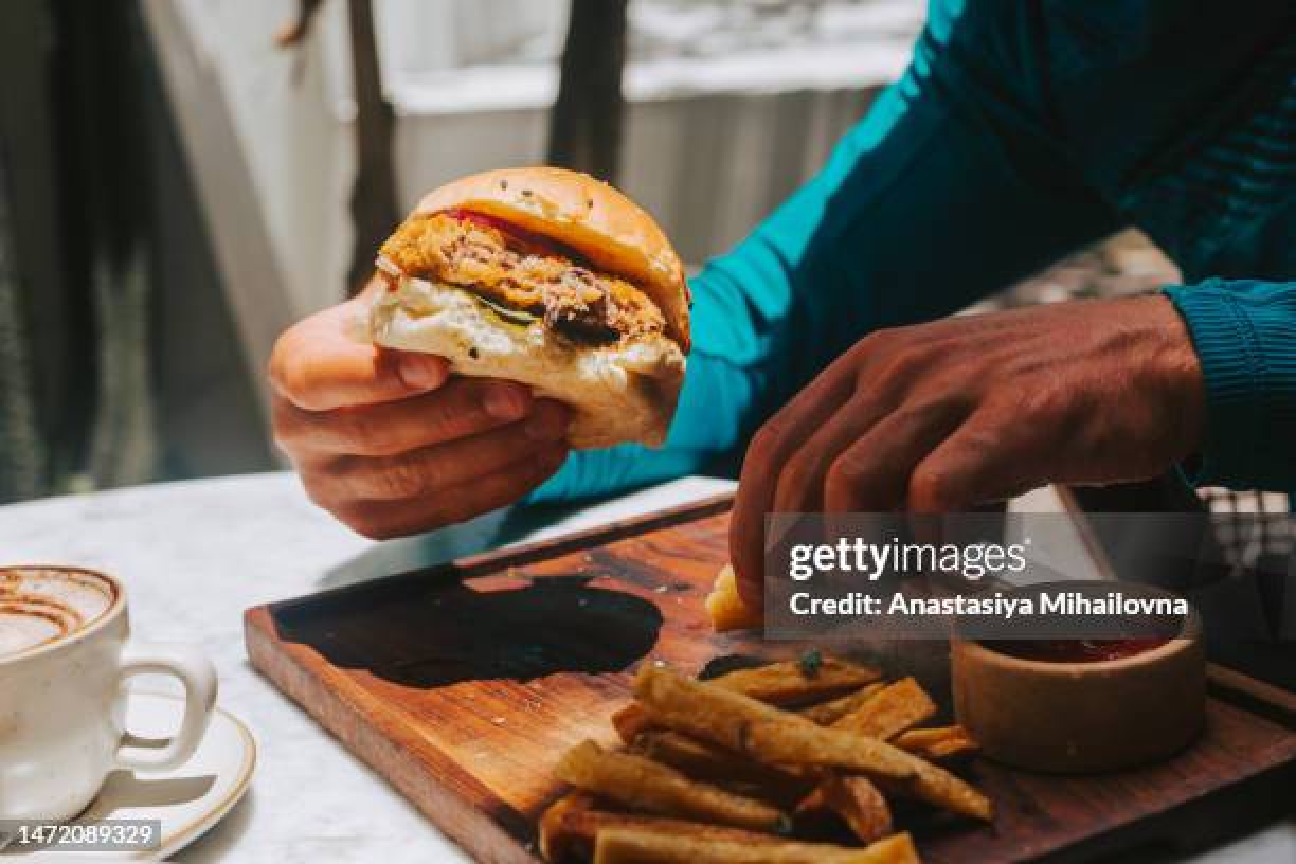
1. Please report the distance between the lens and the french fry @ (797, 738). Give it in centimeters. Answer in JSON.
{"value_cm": 57.8}
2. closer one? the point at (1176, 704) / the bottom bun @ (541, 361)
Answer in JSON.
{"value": "point at (1176, 704)"}
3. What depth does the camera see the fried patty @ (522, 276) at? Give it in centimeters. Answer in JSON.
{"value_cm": 71.8}
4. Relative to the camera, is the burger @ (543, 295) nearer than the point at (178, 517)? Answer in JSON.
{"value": true}
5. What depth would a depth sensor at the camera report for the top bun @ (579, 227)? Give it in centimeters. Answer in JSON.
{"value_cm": 72.9}
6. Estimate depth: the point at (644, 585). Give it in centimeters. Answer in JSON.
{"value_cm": 76.1}
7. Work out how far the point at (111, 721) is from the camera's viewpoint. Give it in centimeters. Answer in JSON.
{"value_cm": 61.2}
